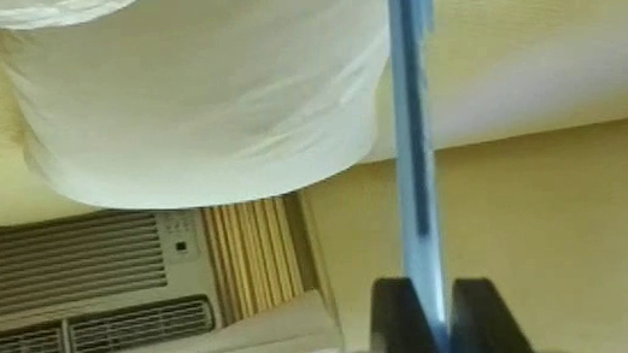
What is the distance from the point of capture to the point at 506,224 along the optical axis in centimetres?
160.5

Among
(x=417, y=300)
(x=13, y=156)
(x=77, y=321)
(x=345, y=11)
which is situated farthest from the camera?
(x=77, y=321)

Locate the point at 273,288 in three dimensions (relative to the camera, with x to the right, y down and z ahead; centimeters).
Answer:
(-7.2, 19.7, 153.5)

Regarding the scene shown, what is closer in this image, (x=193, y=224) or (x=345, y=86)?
(x=345, y=86)

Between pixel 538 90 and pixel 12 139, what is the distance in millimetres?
773

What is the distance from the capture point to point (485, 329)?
145 mm

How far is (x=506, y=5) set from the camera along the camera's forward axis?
1.14 meters

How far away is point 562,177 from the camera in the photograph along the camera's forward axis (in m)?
1.66

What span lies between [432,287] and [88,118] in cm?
68.4

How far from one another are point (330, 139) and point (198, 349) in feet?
2.28

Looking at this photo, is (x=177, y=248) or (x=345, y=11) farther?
(x=177, y=248)

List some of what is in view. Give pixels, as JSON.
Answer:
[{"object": "blue pen", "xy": [410, 87]}]

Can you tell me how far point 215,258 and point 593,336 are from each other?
2.220 feet

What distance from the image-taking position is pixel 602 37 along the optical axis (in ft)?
4.14

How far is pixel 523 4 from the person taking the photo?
1.14 m

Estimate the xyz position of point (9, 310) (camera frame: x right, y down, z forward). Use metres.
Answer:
(-0.510, 0.224, 1.449)

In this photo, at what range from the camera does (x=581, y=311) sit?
1.57 metres

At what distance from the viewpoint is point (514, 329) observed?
145mm
